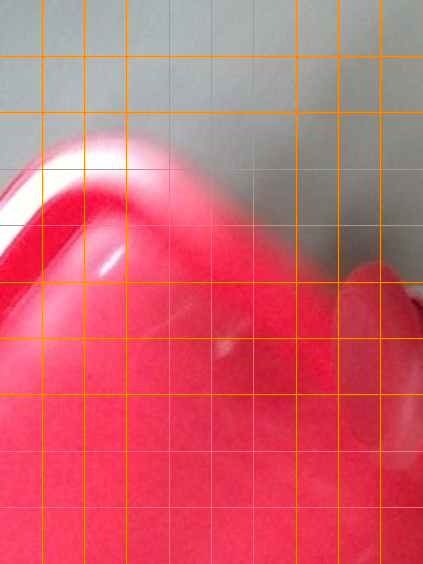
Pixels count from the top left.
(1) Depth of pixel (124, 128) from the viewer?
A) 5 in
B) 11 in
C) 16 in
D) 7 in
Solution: B
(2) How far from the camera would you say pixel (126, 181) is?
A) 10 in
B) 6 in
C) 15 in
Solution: A
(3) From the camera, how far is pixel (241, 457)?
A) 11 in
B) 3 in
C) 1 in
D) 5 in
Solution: A
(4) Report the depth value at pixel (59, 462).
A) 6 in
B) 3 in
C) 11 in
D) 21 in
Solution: C
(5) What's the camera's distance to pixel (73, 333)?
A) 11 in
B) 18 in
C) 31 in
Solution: A
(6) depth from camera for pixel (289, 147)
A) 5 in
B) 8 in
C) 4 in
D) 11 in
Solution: D
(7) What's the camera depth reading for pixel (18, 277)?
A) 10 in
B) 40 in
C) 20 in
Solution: A
